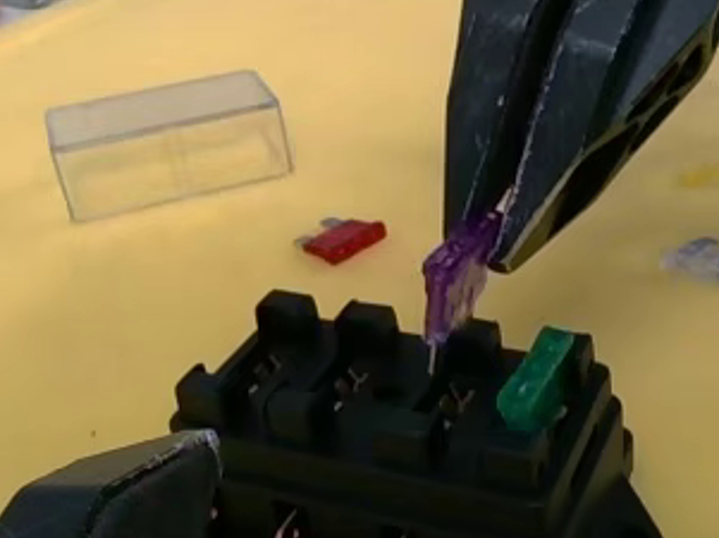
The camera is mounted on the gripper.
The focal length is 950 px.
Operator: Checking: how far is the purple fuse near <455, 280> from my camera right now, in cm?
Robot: It's roughly 13.1 centimetres from the lens.
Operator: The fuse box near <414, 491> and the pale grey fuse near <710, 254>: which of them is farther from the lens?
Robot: The pale grey fuse.
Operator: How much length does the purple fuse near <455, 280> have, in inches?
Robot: I make the purple fuse near <455, 280> about 0.7 inches.
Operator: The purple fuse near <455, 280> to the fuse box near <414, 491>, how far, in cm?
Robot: Straight line: 3.0 centimetres.
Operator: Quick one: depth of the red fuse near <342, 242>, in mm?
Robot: The depth is 242 millimetres.
